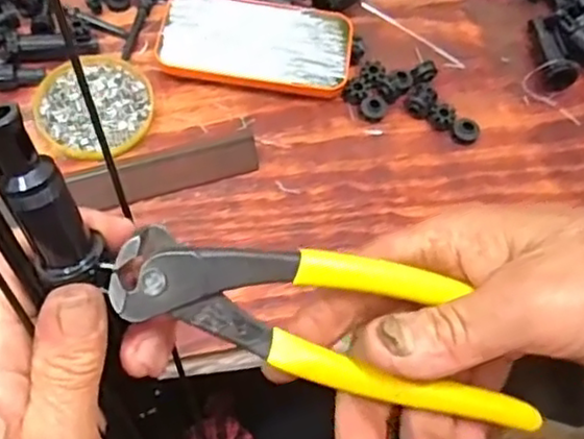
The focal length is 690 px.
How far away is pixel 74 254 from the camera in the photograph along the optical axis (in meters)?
0.23

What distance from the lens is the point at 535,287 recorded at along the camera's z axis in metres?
0.22

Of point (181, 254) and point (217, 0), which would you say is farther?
point (217, 0)

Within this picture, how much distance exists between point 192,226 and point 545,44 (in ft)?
1.05

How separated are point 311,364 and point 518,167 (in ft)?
1.06

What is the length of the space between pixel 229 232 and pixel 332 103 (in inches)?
5.29

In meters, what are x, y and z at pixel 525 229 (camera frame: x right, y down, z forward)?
(0.078, 0.003, 0.239)

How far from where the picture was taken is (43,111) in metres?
0.48

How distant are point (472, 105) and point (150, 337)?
0.36 metres

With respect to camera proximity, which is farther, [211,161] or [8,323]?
[211,161]

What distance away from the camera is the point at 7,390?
228mm

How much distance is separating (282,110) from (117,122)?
0.12 m

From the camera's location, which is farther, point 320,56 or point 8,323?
point 320,56

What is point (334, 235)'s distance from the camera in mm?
471

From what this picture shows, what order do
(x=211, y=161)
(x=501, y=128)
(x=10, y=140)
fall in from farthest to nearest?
(x=501, y=128), (x=211, y=161), (x=10, y=140)

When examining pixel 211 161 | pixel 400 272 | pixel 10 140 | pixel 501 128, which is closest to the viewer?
pixel 10 140

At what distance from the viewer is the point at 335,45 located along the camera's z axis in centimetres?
52.2

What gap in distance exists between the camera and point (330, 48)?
521 millimetres

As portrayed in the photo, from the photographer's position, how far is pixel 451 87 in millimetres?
539

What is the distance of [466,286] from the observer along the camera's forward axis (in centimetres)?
24.7

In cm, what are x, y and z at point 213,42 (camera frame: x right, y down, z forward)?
(-6.0, -13.5, 51.1)

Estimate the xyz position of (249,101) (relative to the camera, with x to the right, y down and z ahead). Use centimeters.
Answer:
(-3.2, -8.9, 51.2)

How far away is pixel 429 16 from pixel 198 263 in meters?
0.42
